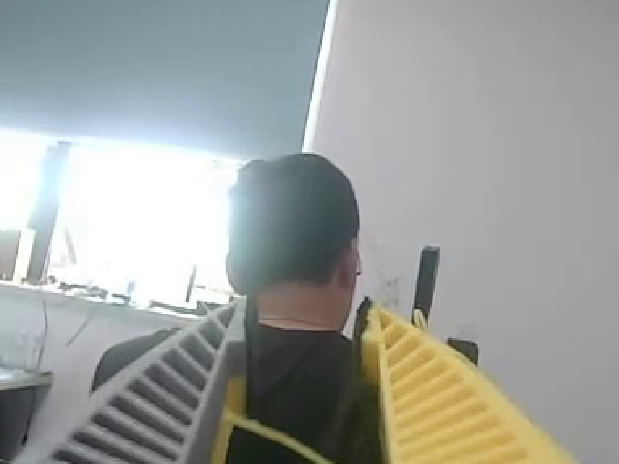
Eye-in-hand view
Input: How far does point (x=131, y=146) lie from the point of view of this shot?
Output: 2.16 m
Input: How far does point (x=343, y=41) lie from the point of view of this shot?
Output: 1.99 m
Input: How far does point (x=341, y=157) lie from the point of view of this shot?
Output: 1.94 m
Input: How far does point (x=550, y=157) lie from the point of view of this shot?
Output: 1.79 m
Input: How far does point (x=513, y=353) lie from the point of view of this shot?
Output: 1.74 m
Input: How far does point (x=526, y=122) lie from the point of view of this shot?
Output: 1.82 m
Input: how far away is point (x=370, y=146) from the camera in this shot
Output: 1.92 m
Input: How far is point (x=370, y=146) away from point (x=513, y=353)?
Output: 0.63 m
